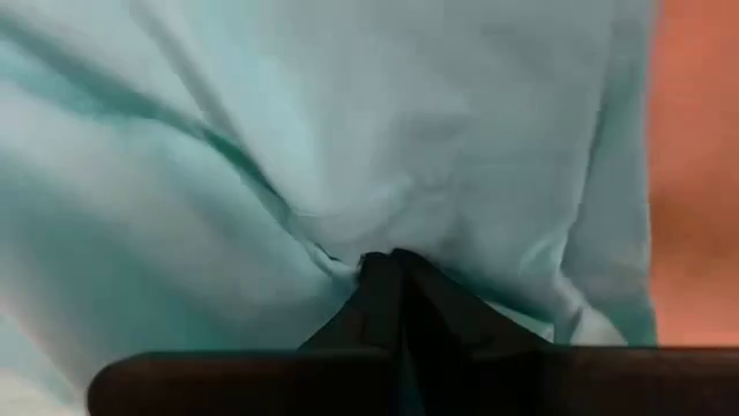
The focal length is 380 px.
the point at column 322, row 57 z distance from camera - 9 centimeters
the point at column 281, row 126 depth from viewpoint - 9 centimeters
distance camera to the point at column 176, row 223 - 10 centimeters
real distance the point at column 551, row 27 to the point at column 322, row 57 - 5 centimeters
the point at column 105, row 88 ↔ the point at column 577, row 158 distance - 12 centimeters
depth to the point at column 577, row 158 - 9 centimeters
